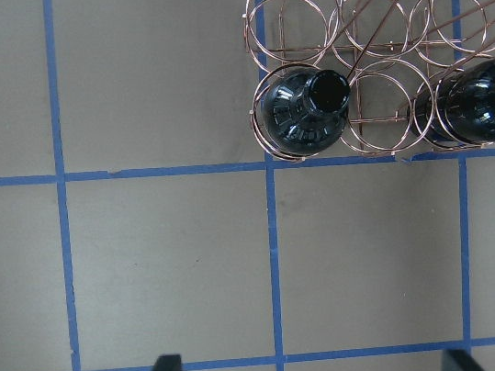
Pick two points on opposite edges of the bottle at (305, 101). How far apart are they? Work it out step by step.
Actual size ≈ 7.2 cm
Edge pixels: (301, 155), (308, 68)
Size in the image = √((308 − 301)² + (155 − 68)²) = 87 px
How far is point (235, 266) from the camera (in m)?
0.517
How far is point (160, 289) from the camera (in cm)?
51.3
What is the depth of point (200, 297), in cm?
51.7
